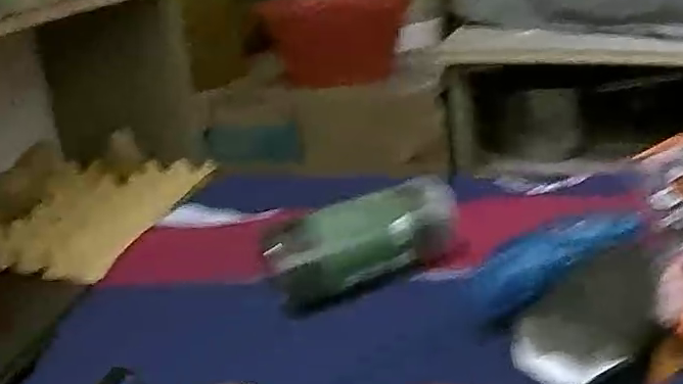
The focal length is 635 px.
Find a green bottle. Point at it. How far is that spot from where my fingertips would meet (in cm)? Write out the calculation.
Where the fingertips would meet: at (404, 364), depth ≈ 13.1 cm
Green bottle: at (359, 237), depth ≈ 40.9 cm
Ahead = object depth - fingertip depth = 40.9 - 13.1 = 27.8 cm
Right of the fingertips ≈ -2.9 cm
Down from the fingertips ≈ -1.0 cm
Total distance = √(ahead² + right² + down²) = √(27.8² + (-2.9)² + (-1.0)²) = 28.0 cm
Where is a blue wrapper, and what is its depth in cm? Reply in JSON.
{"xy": [554, 259], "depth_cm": 35.2}
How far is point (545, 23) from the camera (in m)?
1.01
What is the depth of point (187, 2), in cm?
88.1
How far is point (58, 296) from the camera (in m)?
0.61
